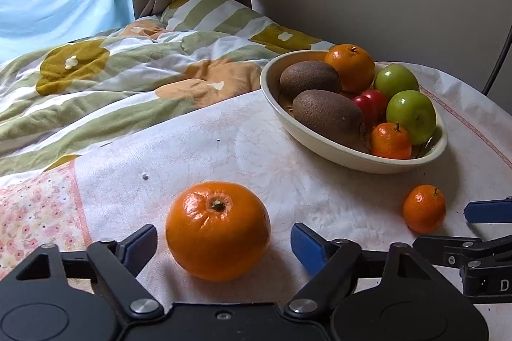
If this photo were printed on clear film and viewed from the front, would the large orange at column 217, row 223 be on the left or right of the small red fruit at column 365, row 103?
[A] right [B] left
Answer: [B] left
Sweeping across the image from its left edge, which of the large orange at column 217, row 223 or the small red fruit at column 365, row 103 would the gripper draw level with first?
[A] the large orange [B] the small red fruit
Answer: [A] the large orange
